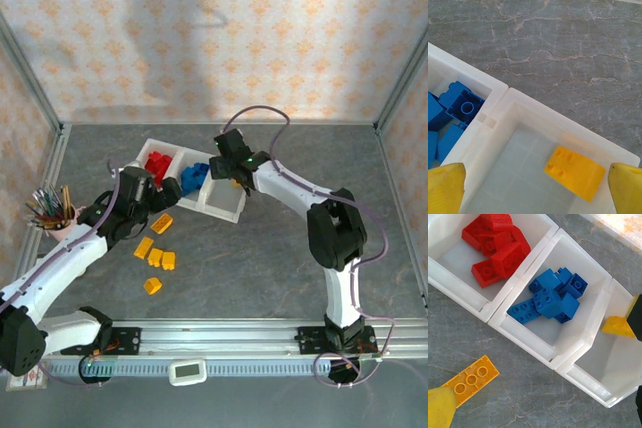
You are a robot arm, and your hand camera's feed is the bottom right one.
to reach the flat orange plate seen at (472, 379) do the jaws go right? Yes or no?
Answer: No
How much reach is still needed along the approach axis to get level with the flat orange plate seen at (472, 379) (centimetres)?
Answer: 10.8cm
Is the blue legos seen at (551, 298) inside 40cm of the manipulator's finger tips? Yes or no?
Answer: Yes
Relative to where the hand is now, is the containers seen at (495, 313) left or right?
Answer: Left
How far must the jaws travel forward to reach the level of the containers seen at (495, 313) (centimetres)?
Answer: 15.4cm
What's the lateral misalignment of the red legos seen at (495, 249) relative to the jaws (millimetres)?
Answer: Left by 75mm
